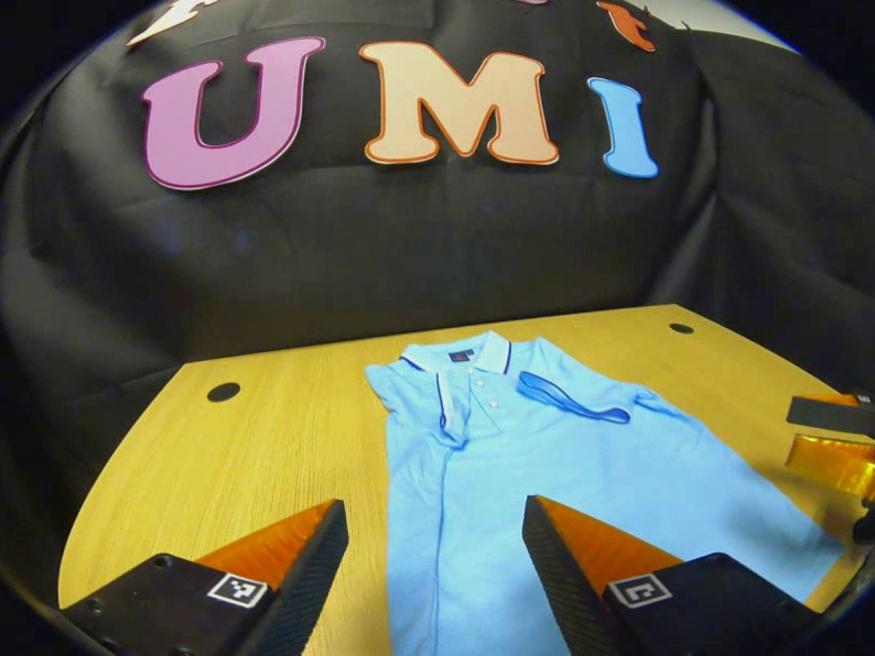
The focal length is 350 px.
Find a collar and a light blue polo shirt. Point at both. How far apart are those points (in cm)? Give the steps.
Collar: at (427, 357), depth: about 52.4 cm
Light blue polo shirt: at (515, 426), depth: about 35.4 cm
Difference in the image plane: about 12.8 cm
Depth difference = 52.4 - 35.4 = 17.0 cm
Distance = sqrt(difference in the image plane^2 + depth difference^2) = sqrt(12.8^2 + 17.0^2) = 21.3 cm
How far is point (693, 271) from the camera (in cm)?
64.6
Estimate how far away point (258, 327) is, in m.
0.547
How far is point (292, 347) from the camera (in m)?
0.585
